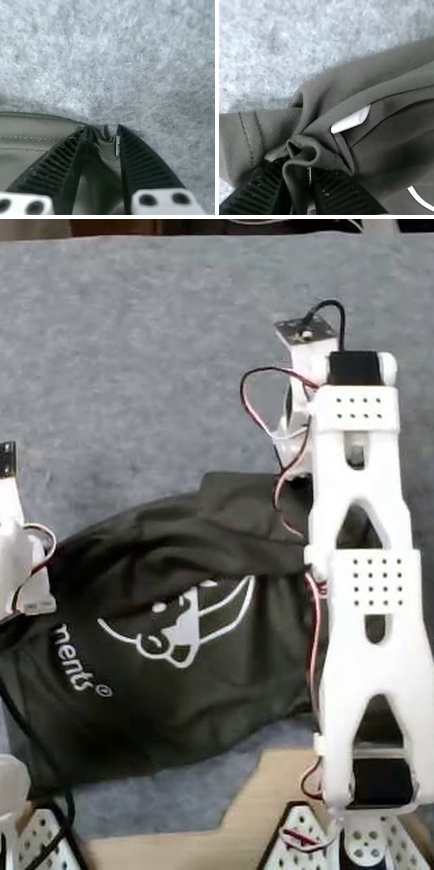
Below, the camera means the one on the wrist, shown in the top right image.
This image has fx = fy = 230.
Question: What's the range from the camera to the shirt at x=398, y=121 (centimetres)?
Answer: Measured from the camera, the shirt at x=398, y=121 is 12.7 centimetres away.

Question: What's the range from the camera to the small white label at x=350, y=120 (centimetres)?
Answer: Measured from the camera, the small white label at x=350, y=120 is 11.7 centimetres away.

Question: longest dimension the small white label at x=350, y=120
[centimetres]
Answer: Physically, the small white label at x=350, y=120 is about 2.2 centimetres in length.

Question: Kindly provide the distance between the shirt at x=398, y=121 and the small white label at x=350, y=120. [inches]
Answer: The distance of the shirt at x=398, y=121 from the small white label at x=350, y=120 is about 1.2 inches.

